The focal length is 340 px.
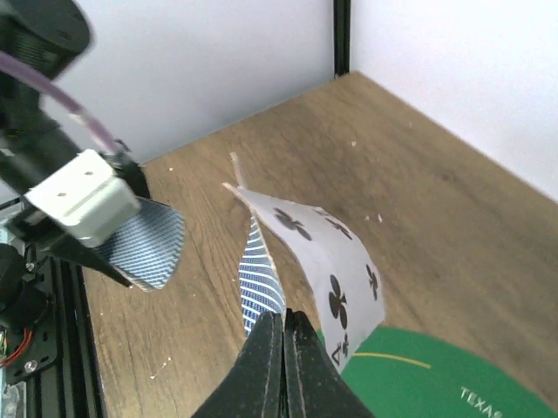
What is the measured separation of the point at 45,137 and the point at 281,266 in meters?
0.352

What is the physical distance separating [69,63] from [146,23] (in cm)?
47.6

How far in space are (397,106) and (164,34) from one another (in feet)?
1.593

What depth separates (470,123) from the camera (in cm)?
59.9

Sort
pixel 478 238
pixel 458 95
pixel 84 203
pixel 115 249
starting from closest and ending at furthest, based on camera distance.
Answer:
pixel 84 203 < pixel 115 249 < pixel 478 238 < pixel 458 95

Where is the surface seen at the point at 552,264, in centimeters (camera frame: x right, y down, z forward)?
(37.5, 7.6, 45.9)

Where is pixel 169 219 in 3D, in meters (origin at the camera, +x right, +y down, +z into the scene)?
(-0.084, 0.008, 0.264)

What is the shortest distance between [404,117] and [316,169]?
22.6 centimetres

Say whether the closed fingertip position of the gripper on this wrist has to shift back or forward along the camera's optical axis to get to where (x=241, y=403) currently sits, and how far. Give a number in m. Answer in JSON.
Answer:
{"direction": "back", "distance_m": 0.042}

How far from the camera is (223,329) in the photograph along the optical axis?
1.536ft

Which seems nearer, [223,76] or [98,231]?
[98,231]

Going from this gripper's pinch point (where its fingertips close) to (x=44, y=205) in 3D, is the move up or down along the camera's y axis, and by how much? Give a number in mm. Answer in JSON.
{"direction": "up", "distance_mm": 36}

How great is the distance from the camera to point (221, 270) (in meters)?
0.527

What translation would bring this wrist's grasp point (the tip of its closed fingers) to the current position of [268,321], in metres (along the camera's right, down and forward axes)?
(-0.004, -0.006, -0.010)

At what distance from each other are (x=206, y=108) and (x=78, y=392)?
0.591 meters

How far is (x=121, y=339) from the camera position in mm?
481

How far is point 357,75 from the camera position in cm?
80.7

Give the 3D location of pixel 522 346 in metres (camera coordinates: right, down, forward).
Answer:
(0.293, 0.164, 0.402)

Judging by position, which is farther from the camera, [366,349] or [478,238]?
[478,238]

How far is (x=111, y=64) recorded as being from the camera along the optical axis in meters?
0.627

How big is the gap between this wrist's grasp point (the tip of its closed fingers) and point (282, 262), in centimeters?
42.8

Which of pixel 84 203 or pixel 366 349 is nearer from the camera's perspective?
pixel 84 203

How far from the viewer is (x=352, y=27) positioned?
2.553 ft

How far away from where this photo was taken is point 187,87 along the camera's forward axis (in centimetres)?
72.9

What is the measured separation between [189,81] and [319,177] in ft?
1.161

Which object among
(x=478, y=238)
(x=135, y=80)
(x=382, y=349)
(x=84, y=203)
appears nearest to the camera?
(x=84, y=203)

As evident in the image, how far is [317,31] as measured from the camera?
30.83 inches
